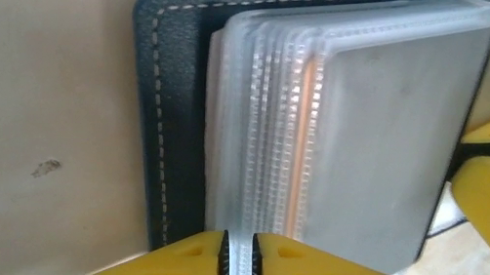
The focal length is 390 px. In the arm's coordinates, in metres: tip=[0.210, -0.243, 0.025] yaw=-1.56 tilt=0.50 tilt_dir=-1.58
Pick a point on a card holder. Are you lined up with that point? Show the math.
Card holder: pixel (162, 117)
Going straight down, the gripper lands at: (241, 250)
Offset right in the picture ≈ -0.014 m
Offset up in the picture ≈ 0.035 m
Picture right, in the arm's axes = (cos(yaw), sin(yaw)) = (cos(-1.56), sin(-1.56)) = (0.011, -1.000)
Picture up, in the arm's axes = (-sin(yaw), cos(yaw)) = (1.000, 0.011)
Move = offset right · picture right + offset up · picture up = -0.014 · (0.011, -1.000) + 0.035 · (1.000, 0.011) = (0.035, 0.014) m
New position = tip + move = (0.210, -0.243) + (0.035, 0.014) = (0.245, -0.229) m
Distance to move = √(0.035² + 0.014²) = 0.038 m
Lined up (within 0.02 m)? 0.038 ≥ 0.02, so no
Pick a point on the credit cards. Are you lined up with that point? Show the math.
Credit cards: pixel (382, 136)
Going straight down, the gripper lands at: (241, 250)
Offset right in the picture ≈ 0.038 m
Offset up in the picture ≈ 0.024 m
Picture right, in the arm's axes = (cos(yaw), sin(yaw)) = (cos(-1.56), sin(-1.56)) = (0.011, -1.000)
Picture up, in the arm's axes = (-sin(yaw), cos(yaw)) = (1.000, 0.011)
Move = offset right · picture right + offset up · picture up = 0.038 · (0.011, -1.000) + 0.024 · (1.000, 0.011) = (0.024, -0.038) m
New position = tip + move = (0.210, -0.243) + (0.024, -0.038) = (0.234, -0.281) m
Distance to move = √(0.024² + (-0.038)²) = 0.045 m
Lined up (within 0.02 m)? 0.045 ≥ 0.02, so no
